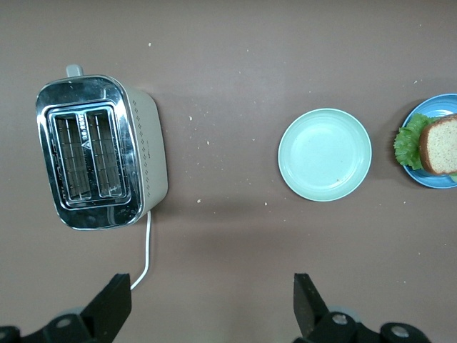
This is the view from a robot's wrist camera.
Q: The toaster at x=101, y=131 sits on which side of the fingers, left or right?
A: left
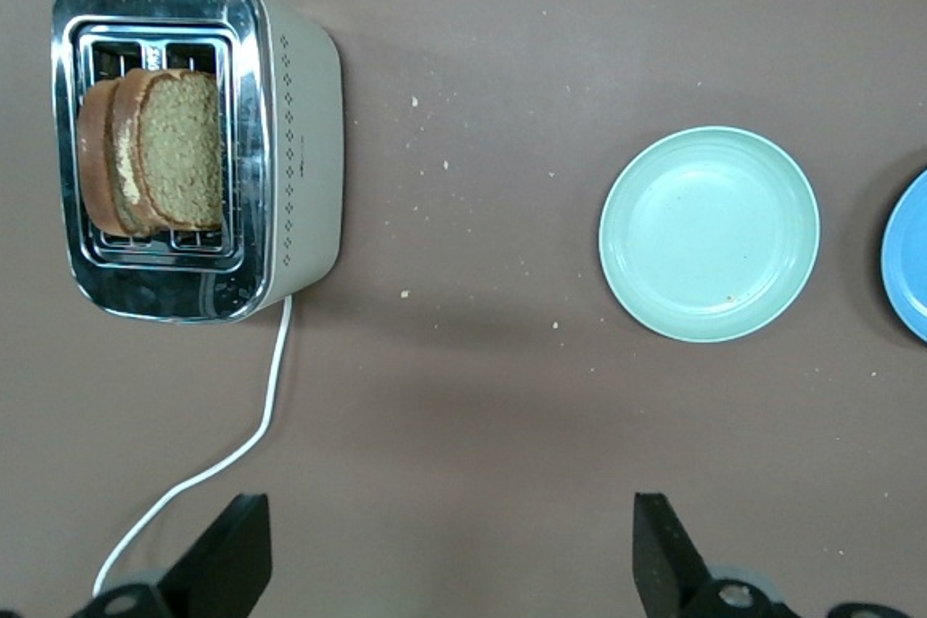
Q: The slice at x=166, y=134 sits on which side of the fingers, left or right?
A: left
